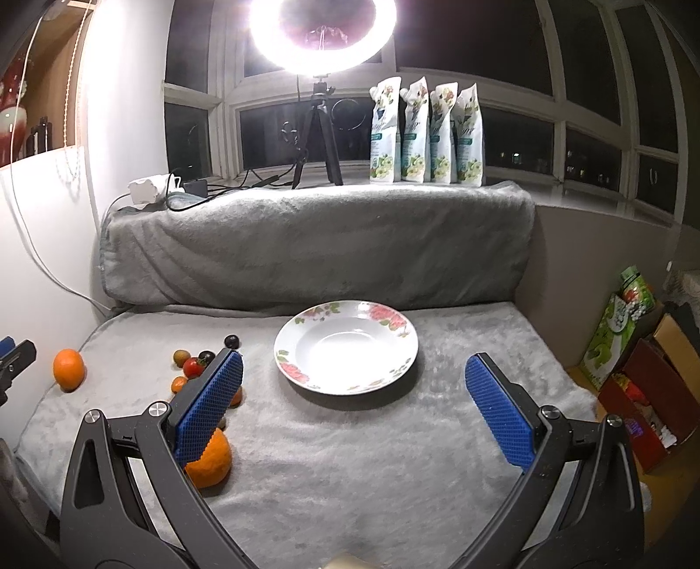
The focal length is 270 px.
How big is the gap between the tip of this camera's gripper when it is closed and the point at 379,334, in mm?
246

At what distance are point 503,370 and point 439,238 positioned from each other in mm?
212

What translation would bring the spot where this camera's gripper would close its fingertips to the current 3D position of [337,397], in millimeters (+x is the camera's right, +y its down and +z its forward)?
(-18, 102, 157)

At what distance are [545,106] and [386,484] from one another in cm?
152.6

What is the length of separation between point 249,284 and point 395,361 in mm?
254

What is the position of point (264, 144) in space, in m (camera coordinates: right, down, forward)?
(-0.395, -0.595, 1.066)

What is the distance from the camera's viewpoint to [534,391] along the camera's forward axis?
251 millimetres

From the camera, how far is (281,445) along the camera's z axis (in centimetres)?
22.6

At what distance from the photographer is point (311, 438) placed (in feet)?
0.774

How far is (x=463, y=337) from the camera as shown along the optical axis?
0.363 m

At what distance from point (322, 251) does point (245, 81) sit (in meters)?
1.025

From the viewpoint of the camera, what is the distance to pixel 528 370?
28.4cm

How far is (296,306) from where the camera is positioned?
44.1 cm

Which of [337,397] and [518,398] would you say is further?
[337,397]

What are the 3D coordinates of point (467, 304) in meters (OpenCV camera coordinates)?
(0.200, 0.048, 0.436)

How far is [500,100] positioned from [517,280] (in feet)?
3.317

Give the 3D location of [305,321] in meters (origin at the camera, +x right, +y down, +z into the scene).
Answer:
(-0.067, 0.065, 0.384)

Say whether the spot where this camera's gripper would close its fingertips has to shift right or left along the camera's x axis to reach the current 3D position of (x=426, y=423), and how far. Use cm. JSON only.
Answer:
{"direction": "right", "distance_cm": 7.7}

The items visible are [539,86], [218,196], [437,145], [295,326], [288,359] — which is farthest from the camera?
[539,86]

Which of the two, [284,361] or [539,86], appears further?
[539,86]

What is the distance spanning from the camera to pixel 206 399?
7.6 centimetres

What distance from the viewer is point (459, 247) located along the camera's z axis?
1.290 ft

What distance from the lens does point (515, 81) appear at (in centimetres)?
84.5

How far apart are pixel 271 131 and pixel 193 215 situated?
0.865 meters

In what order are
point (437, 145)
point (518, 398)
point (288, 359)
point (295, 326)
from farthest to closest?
point (437, 145)
point (295, 326)
point (288, 359)
point (518, 398)

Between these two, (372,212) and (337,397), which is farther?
(372,212)

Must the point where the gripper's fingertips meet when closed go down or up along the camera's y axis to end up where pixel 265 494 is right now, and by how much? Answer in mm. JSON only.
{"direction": "down", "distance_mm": 158}
